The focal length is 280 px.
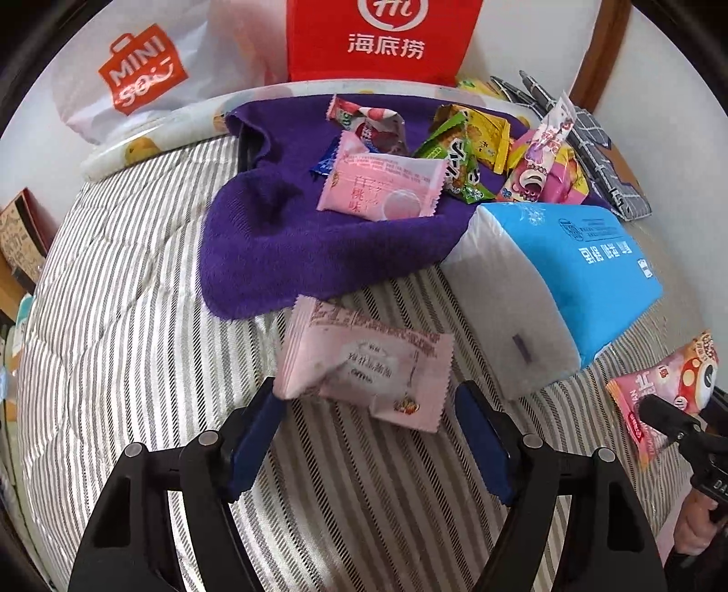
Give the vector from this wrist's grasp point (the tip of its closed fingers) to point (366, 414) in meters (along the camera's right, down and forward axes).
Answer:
(-0.001, 0.011, -0.012)

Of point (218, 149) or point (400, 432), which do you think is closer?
point (400, 432)

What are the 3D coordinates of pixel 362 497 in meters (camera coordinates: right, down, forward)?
(-0.003, 0.078, 0.098)

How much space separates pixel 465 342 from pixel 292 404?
0.304ft

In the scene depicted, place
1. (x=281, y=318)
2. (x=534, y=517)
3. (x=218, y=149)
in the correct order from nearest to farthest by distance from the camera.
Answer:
1. (x=534, y=517)
2. (x=281, y=318)
3. (x=218, y=149)

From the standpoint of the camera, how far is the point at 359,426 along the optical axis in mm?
115

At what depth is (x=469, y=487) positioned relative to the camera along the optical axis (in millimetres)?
104

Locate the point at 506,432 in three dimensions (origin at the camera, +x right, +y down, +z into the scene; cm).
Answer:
(4.3, 3.9, 7.6)

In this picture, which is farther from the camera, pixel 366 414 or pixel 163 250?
pixel 163 250

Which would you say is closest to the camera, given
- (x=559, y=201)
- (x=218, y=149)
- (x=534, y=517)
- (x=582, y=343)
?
(x=534, y=517)

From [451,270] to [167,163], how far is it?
283 mm

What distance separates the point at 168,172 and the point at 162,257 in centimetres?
11.9

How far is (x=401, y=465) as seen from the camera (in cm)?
10.8

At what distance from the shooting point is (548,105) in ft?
0.918

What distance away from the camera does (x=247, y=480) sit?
0.069 metres

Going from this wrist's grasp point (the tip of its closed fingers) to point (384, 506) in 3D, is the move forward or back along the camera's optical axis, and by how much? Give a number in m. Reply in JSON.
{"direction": "back", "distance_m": 0.033}

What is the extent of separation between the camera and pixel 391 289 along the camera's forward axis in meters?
0.151

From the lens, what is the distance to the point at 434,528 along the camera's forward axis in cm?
9.3

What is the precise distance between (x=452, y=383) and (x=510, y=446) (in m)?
0.061

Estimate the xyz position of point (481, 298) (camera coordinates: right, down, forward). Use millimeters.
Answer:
(56, -6, 134)

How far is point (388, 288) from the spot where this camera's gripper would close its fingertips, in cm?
5.2

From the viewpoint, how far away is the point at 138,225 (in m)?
0.157

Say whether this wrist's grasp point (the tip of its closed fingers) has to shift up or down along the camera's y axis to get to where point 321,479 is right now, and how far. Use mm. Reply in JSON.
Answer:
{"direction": "down", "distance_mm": 36}

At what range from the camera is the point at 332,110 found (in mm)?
175

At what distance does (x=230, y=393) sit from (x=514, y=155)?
280 millimetres

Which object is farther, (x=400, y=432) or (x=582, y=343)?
(x=400, y=432)

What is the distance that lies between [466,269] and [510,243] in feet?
0.115
